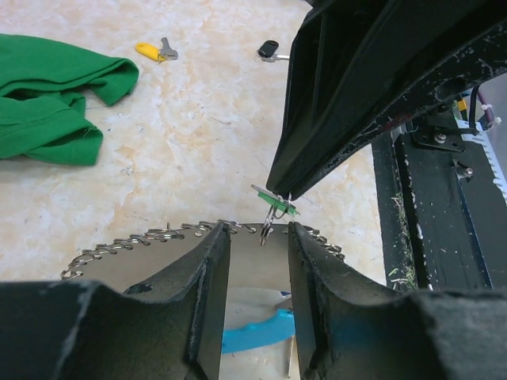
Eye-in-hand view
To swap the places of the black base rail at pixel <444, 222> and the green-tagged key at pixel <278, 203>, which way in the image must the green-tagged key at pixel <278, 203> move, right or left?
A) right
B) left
A
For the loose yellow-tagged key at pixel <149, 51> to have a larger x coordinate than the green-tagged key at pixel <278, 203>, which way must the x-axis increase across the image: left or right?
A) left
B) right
A
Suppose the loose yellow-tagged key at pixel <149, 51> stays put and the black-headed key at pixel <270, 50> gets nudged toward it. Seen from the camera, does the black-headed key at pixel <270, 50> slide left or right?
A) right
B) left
B
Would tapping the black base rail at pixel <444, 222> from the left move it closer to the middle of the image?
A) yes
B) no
B
